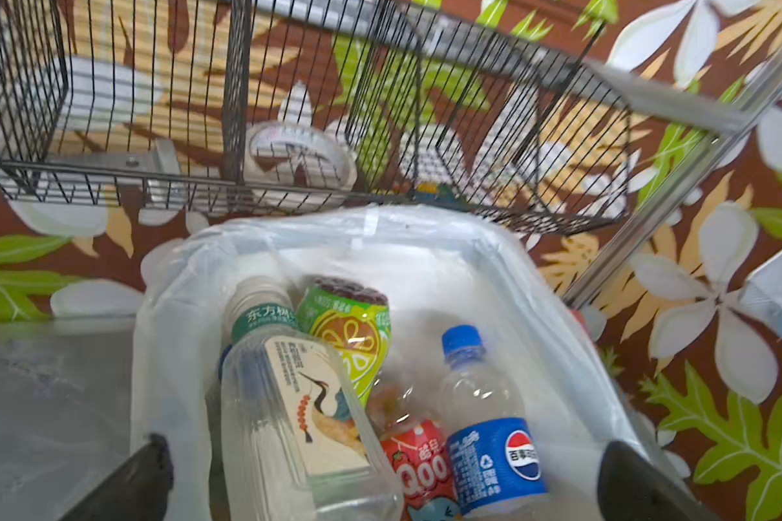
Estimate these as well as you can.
- sideways move to the blue-label bottle at (x=496, y=465): 7 cm to the right.
- lateral correction for the crane label at (x=323, y=410): Left.
- the blue-label bottle at (x=496, y=465) offset from the jaw tips along pointing direction: 11 cm.
